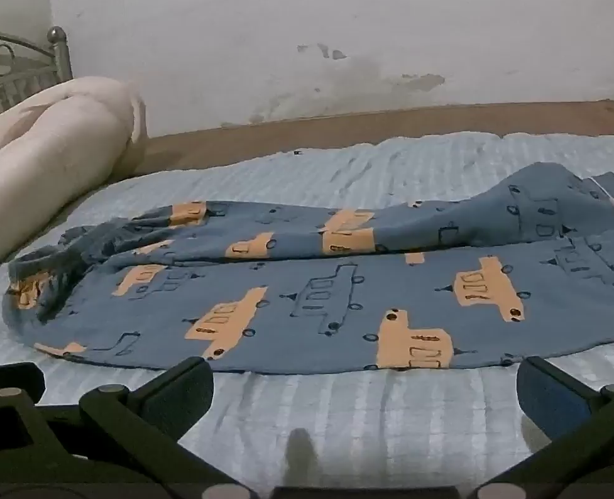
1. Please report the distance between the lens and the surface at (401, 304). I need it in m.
Estimated at 0.299 m.
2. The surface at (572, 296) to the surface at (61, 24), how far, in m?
~2.222 m
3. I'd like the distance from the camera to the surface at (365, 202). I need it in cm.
It's about 53.9 cm away.
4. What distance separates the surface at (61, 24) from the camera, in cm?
Maybe 173.5 cm.
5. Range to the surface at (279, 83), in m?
The camera is 1.614 m from the surface at (279, 83).
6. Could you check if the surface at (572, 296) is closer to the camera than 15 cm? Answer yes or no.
No.
